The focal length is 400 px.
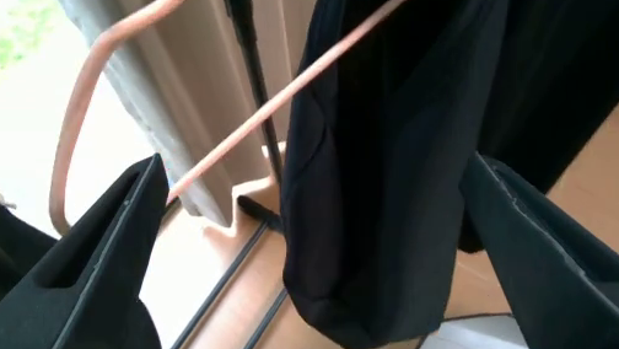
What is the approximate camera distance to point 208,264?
1211mm

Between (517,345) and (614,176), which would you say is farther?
(614,176)

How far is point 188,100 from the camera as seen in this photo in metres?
0.808

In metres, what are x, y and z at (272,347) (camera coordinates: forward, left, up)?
(1.084, 0.104, -0.474)

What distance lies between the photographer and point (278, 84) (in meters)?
1.054

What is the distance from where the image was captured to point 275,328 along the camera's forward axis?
1.110 meters

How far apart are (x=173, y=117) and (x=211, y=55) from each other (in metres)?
0.142

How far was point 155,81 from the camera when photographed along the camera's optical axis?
687 mm

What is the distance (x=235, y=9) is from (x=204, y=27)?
26.5 centimetres

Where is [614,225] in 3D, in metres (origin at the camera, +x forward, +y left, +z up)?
(1.182, -0.868, -0.146)

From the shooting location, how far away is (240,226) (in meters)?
1.267

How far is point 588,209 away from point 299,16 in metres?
1.004

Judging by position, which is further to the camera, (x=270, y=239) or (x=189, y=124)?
(x=270, y=239)

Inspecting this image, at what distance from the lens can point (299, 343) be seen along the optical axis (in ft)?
3.557

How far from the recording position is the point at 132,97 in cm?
71.7

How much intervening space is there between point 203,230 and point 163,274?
179 mm

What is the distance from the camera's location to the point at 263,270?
3.913ft

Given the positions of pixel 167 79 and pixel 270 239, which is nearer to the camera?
pixel 167 79

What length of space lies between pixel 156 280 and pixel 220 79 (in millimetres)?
690

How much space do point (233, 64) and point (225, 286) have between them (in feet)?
2.171

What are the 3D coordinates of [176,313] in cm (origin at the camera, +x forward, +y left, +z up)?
(113.9, 39.0, -40.7)
